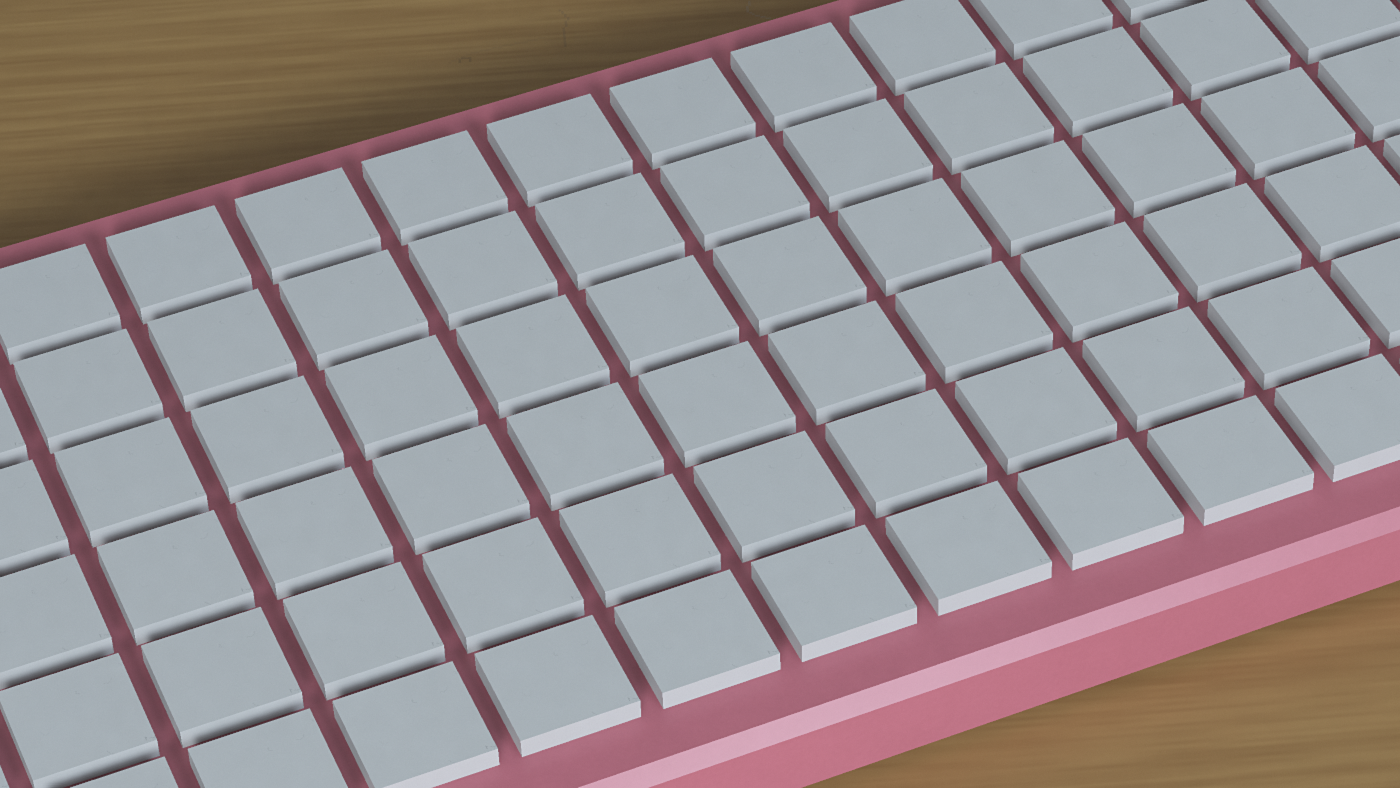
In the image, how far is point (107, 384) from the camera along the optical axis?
0.577 metres

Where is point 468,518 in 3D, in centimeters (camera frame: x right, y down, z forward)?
(-3.0, 1.6, 55.7)

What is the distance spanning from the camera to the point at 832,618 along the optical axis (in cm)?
54.2

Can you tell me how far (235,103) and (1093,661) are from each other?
172mm

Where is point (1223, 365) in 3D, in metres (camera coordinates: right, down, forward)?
(0.070, -0.004, 0.573)

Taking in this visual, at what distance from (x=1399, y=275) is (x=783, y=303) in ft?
0.276

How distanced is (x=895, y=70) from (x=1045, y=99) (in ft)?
0.072

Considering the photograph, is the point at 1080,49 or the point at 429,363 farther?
the point at 1080,49

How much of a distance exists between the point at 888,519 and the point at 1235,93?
0.322ft

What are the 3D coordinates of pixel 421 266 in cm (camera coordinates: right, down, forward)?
(-3.8, -1.8, 59.2)

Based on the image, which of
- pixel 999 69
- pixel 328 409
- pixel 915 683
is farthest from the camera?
pixel 999 69

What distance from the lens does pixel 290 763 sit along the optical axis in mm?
528

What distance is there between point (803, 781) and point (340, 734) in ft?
0.192

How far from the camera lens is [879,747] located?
0.543 meters

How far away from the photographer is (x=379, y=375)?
22.70 inches

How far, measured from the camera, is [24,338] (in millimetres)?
584

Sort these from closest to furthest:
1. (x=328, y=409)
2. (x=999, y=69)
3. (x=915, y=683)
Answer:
(x=915, y=683) → (x=328, y=409) → (x=999, y=69)

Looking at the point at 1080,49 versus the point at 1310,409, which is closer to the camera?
the point at 1310,409

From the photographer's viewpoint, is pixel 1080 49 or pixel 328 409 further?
pixel 1080 49

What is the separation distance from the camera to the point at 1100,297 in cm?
58.3

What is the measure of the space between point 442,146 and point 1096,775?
0.137 meters

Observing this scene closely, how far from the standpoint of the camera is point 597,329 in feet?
1.923

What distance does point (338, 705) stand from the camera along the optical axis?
53.4 cm
